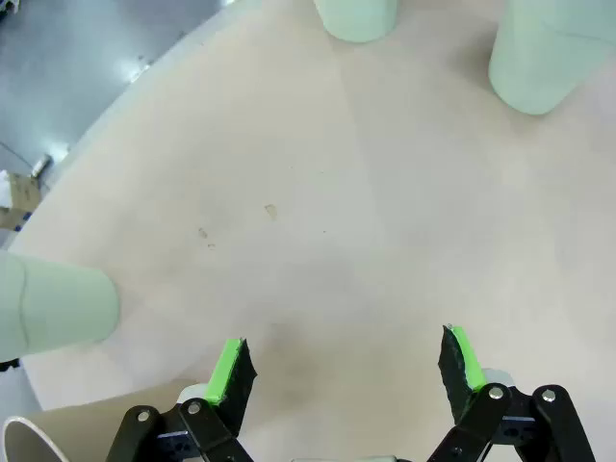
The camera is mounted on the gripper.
What's farther from the viewpoint: the spot at pixel x=152, y=78 or the spot at pixel x=131, y=308?
the spot at pixel x=152, y=78

Work out how far the spot at pixel x=500, y=57 is from the camera's viewpoint. Give it in centimeters.
20.0 cm

The spot at pixel x=83, y=225 vs the spot at pixel x=404, y=434: is the first one farther from the camera?
yes

So how far away from us is the spot at pixel x=239, y=293 in this picture? Give it in centimeters.
25.7 cm

Please determine how far apart the spot at pixel x=239, y=293 and the spot at pixel x=131, y=308 are. Give it in centimeters.
10.8 cm

Length of the straight line joining the spot at pixel x=313, y=295 and the spot at pixel x=152, y=78? Give it in centimeters.
163.1 cm

What is the depth value of the spot at pixel x=313, y=295? Give it in centimeters.
24.5 cm

Length of the straight line joining the spot at pixel x=404, y=434 and the spot at pixel x=500, y=57? Give it in centimeters.
27.9 cm

